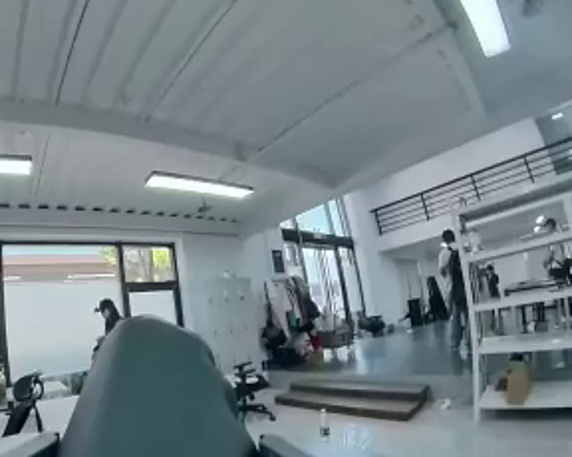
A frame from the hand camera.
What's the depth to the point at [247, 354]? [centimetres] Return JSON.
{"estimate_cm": 421.8}
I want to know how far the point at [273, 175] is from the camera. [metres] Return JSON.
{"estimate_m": 3.689}
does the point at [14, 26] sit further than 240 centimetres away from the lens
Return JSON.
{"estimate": false}
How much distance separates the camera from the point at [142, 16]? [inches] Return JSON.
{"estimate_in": 57.0}
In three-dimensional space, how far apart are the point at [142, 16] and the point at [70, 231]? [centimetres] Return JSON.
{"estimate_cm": 297.0}
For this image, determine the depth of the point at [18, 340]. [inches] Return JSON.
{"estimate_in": 94.8}
